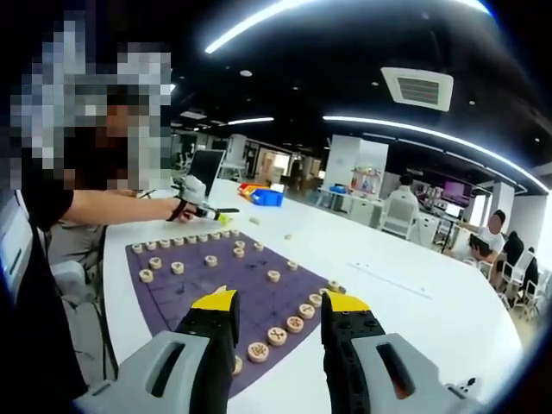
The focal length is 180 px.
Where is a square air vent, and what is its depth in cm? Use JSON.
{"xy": [412, 86], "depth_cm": 142.6}
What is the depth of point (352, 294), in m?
0.350
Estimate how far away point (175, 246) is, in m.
0.395
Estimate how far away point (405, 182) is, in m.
2.250
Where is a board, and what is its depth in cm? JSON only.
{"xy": [166, 299], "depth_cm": 22.7}
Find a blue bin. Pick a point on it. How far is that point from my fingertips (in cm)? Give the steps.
Where the fingertips would meet: pixel (294, 283), depth ≈ 12.8 cm
Blue bin: pixel (261, 197), depth ≈ 101.3 cm
Ahead = object depth - fingertip depth = 101.3 - 12.8 = 88.5 cm
Right of the fingertips ≈ -11.2 cm
Down from the fingertips ≈ -11.6 cm
Total distance = sqrt(ahead^2 + right^2 + down^2) = sqrt(88.5^2 + (-11.2)^2 + (-11.6)^2) = 90.0 cm
